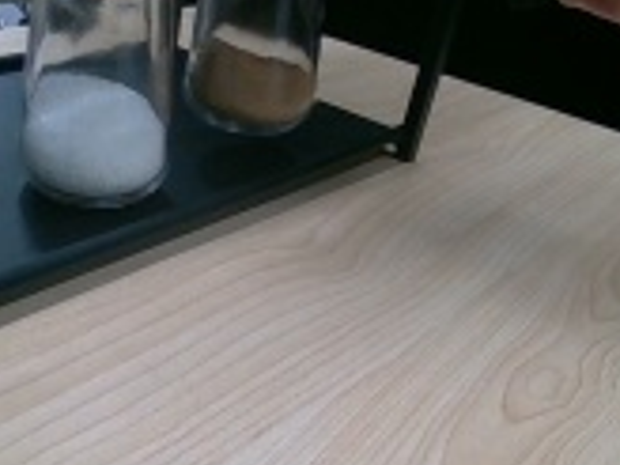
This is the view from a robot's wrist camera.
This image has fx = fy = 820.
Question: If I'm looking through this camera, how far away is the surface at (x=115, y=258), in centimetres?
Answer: 34.7 centimetres.

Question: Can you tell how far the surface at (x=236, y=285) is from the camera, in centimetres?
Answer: 35.4 centimetres.

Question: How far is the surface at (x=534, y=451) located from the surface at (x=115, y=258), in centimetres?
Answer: 18.2 centimetres.

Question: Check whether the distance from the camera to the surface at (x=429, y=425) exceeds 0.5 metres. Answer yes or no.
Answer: No.

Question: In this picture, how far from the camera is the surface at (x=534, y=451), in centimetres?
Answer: 29.5 centimetres.

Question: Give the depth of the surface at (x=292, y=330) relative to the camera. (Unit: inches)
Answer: 13.0 inches.

